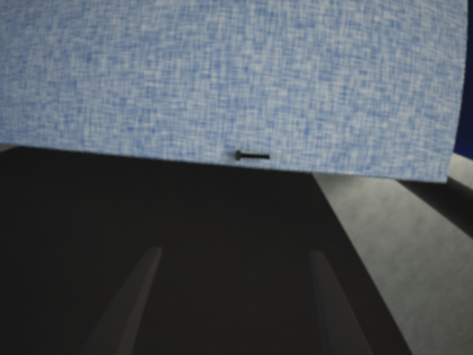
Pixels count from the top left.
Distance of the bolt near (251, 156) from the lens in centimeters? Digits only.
21.7
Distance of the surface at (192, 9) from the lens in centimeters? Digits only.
19.3
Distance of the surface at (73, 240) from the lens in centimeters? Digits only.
38.5
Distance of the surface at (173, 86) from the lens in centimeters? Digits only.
20.7
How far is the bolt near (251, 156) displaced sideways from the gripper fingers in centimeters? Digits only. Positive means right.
0.3
